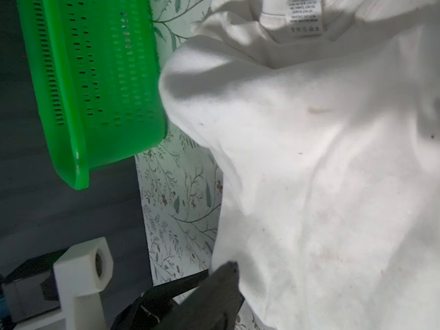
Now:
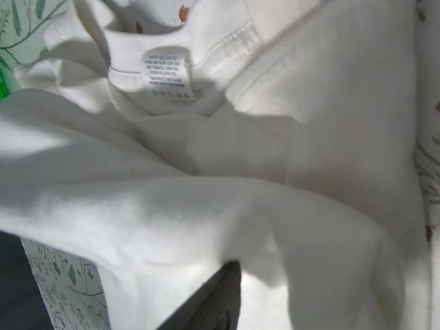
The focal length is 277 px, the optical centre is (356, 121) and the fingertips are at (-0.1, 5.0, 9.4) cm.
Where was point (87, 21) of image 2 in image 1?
out of view
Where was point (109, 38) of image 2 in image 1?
out of view
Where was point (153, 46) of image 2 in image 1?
out of view
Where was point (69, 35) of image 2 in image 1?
out of view
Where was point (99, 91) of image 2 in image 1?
[253, 30]
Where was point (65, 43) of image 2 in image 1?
[226, 3]
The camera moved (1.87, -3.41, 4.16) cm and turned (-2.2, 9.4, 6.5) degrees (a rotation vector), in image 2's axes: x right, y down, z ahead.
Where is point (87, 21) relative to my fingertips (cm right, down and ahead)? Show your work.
In image 1: out of view, so can't triangulate
Depth ≈ 15.4 cm
Right of the camera ≈ -15.0 cm
Down from the camera ≈ -5.3 cm
From the fingertips = (right, down, depth) − fingertips = (-15.0, -5.3, 15.4) − (-0.1, 5.0, 9.4) = (-14.9, -10.3, 6.0) cm
Between the fingers? no
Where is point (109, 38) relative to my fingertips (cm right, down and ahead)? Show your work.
In image 1: out of view, so can't triangulate
Depth ≈ 14.2 cm
Right of the camera ≈ -12.7 cm
Down from the camera ≈ -4.0 cm
From the fingertips = (right, down, depth) − fingertips = (-12.7, -4.0, 14.2) − (-0.1, 5.0, 9.4) = (-12.6, -9.0, 4.8) cm
Between the fingers? no
